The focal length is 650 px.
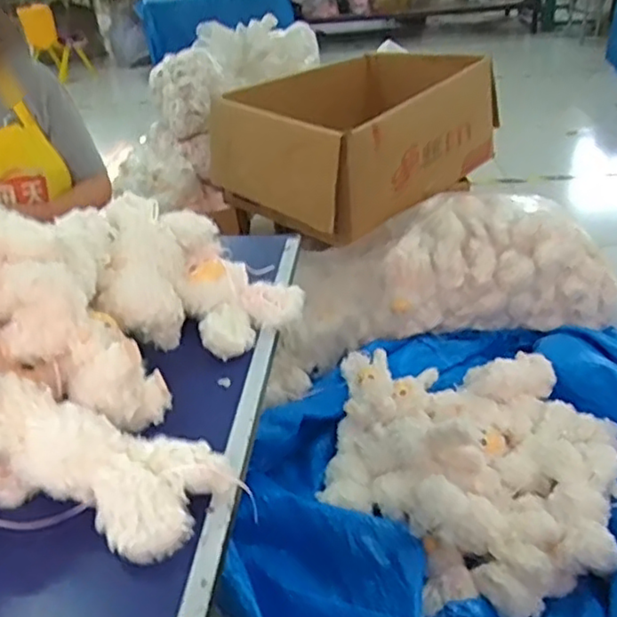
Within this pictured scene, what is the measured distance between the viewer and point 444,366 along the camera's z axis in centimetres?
148.4

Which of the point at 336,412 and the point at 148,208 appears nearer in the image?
the point at 148,208

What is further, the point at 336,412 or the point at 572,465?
the point at 336,412

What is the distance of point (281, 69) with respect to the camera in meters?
2.21

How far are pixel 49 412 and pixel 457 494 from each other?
0.72 metres

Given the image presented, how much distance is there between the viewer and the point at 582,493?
1043 millimetres

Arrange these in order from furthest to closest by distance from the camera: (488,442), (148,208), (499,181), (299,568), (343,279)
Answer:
(499,181)
(343,279)
(488,442)
(299,568)
(148,208)

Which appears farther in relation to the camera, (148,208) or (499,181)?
(499,181)

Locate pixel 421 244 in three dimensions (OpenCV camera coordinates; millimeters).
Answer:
(252, -143, 1445)

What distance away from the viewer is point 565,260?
147.5 cm

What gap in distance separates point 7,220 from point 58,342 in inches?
5.13

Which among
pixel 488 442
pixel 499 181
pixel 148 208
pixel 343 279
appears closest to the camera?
pixel 148 208

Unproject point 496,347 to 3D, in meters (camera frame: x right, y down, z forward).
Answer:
(0.451, 0.093, 1.559)

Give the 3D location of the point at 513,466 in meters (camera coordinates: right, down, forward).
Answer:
(0.374, 0.288, 1.185)

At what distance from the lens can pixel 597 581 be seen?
1001 millimetres

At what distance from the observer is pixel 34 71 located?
3.953 feet

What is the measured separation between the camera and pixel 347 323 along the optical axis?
4.963 feet

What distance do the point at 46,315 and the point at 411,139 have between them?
1.13m

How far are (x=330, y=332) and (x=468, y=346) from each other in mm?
319

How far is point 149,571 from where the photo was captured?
49.6 cm

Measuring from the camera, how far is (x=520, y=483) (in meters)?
1.15

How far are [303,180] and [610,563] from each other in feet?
3.01

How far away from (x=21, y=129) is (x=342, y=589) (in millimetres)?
995
